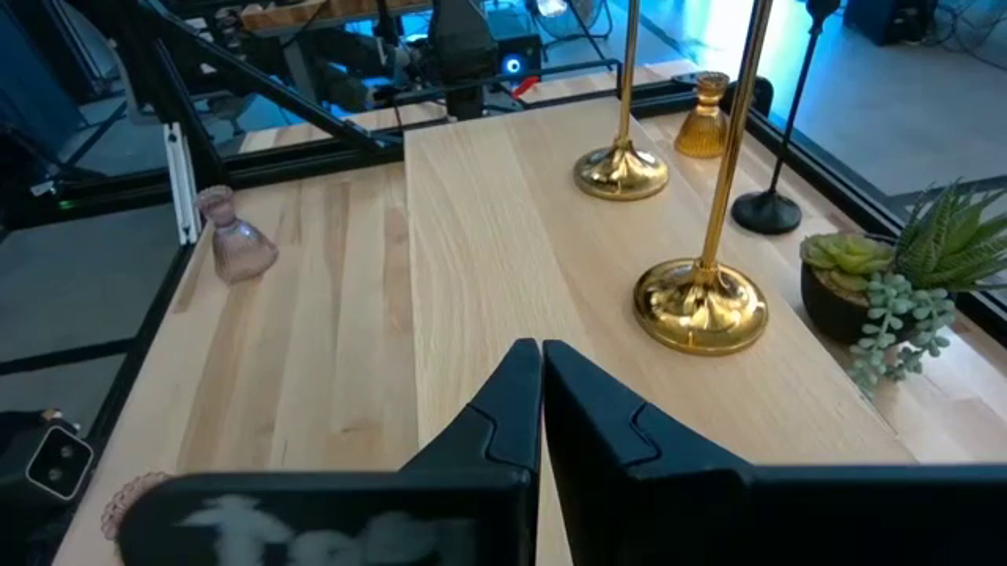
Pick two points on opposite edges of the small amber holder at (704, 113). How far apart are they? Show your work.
Physical size ≈ 10.6 cm
Edges: (697, 157), (711, 72)
Size in pixels = √((711 − 697)² + (157 − 72)²) = 86 px
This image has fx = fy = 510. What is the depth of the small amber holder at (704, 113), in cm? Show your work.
Distance from the camera = focal length × physical size ÷ size in pixels = 510 × 10.6 ÷ 86 = 62.9 cm
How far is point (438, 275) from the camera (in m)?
0.309
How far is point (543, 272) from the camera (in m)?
0.301
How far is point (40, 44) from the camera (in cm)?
295.6
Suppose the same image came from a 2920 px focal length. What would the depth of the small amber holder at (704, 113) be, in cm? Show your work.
Distance from the camera = focal length × physical size ÷ size in pixels = 2920 × 10.6 ÷ 86 = 359.9 cm
